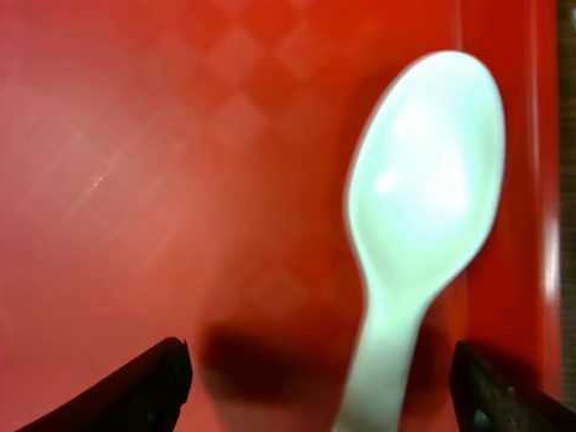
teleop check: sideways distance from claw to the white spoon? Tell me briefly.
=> Something like 2.5 cm to the right.
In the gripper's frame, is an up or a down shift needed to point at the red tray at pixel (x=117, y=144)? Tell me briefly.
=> It's up.
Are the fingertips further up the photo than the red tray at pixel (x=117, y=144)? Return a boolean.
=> False.
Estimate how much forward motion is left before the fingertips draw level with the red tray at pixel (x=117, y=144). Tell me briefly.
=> Looks like 3.0 cm.
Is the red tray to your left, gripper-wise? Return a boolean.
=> True
